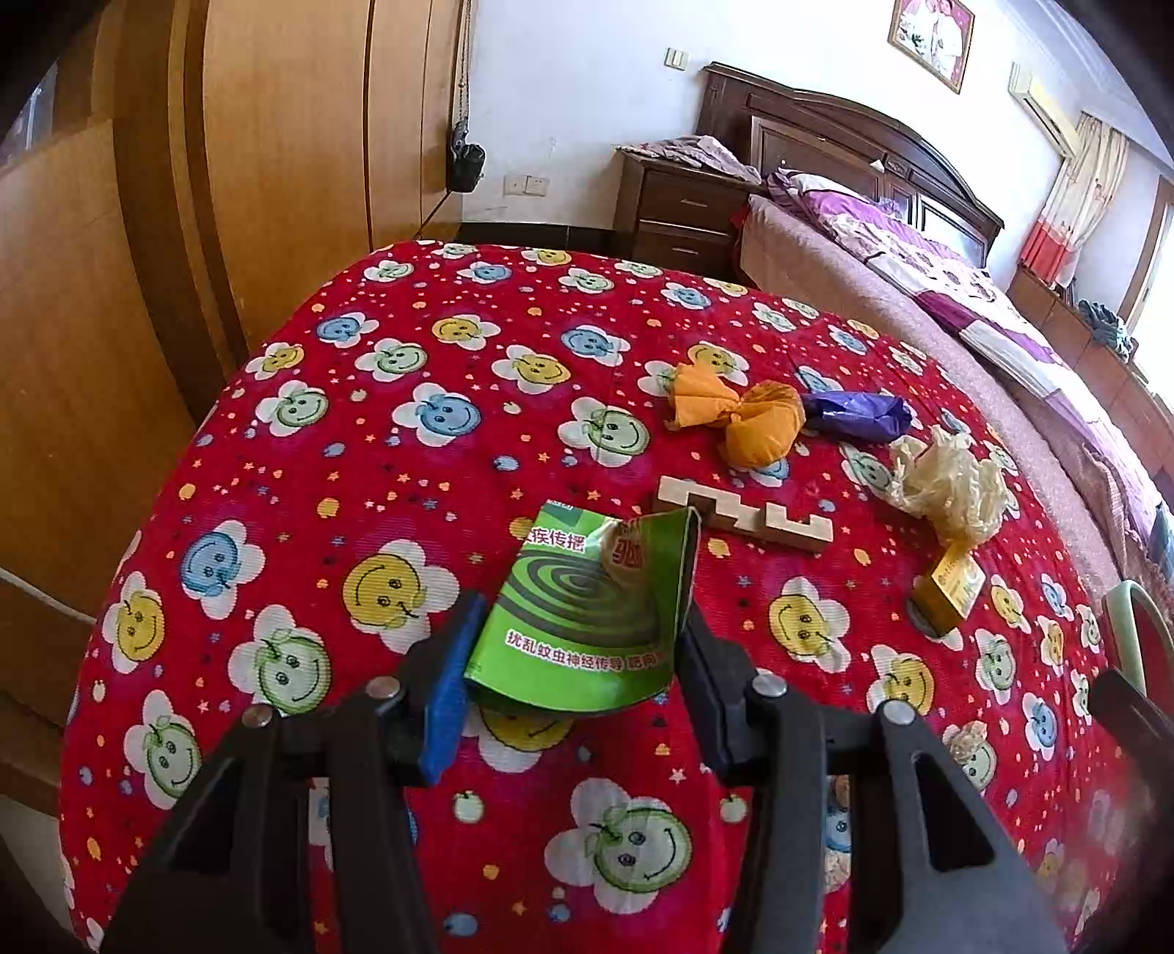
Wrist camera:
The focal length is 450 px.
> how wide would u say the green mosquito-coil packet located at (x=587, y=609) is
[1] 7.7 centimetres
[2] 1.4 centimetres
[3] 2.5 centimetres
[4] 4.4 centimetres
[4]
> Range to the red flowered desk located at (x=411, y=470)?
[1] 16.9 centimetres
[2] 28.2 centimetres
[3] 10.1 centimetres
[1]
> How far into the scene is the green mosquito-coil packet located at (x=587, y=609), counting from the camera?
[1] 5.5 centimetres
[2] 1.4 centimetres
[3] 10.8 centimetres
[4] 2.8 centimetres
[3]
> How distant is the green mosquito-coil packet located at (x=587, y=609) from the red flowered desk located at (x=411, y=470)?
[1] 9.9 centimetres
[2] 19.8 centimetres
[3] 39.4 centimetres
[1]
